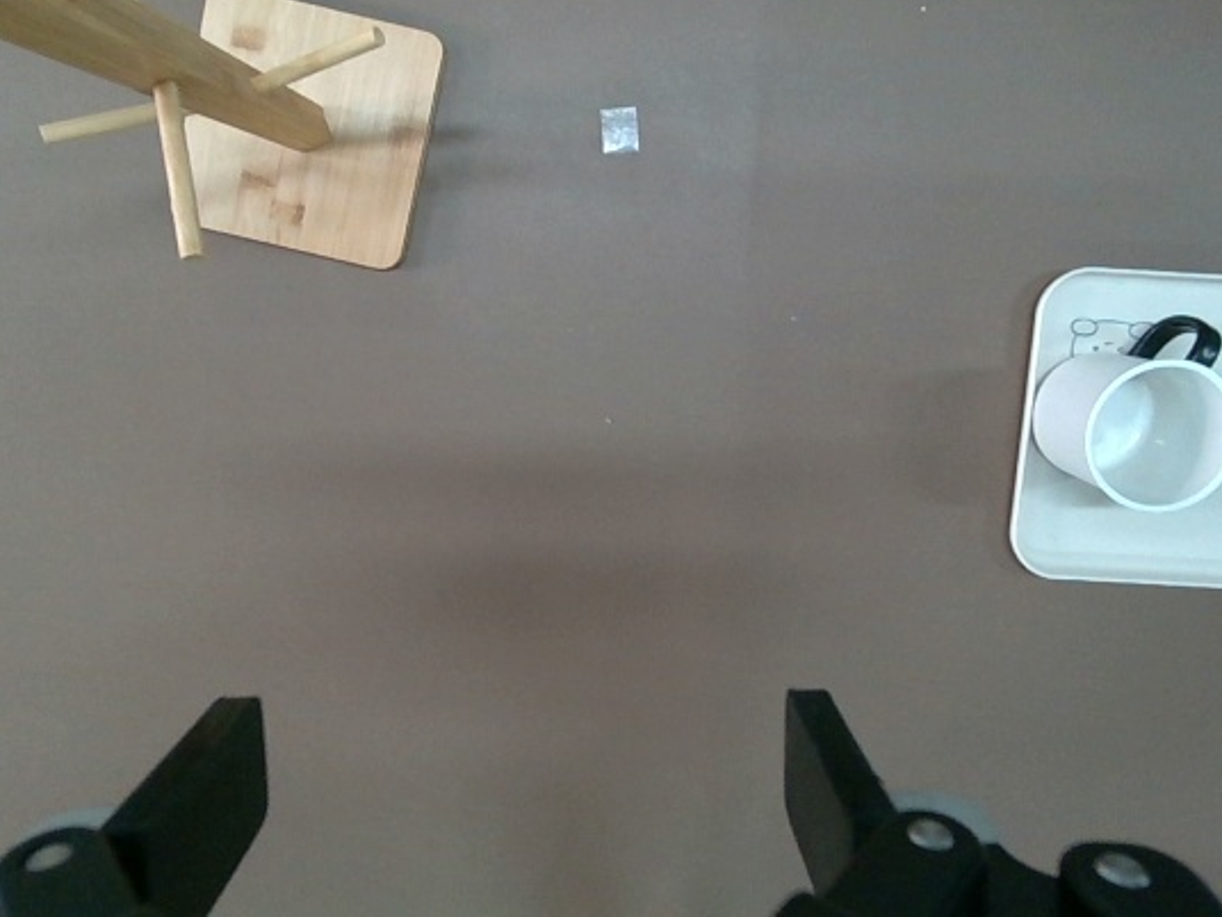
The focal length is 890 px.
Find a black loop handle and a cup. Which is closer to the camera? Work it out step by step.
Black loop handle: at (1204, 352), depth ≈ 55.8 cm
Cup: at (1138, 425), depth ≈ 61.6 cm
Comparison: 55.8 < 61.6
Closer: black loop handle
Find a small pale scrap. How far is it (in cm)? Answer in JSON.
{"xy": [616, 119], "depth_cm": 59.3}
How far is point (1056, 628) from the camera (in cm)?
63.4
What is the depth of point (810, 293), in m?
0.61
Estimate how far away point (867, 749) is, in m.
0.65
